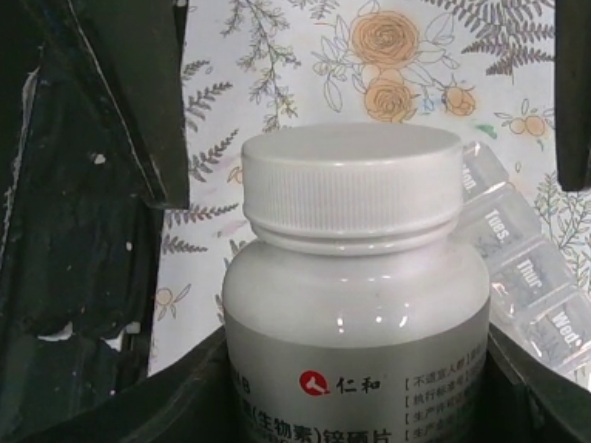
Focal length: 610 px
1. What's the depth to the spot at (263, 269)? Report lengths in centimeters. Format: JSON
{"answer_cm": 10.3}
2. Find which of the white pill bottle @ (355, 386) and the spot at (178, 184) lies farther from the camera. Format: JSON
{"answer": "spot at (178, 184)"}
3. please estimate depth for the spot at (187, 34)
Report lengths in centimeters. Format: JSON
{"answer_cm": 35.6}
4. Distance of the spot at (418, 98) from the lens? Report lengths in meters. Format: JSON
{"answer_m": 0.334}
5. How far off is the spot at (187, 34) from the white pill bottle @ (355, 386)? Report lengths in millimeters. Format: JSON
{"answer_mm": 301}
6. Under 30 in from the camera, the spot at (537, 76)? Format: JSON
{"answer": true}
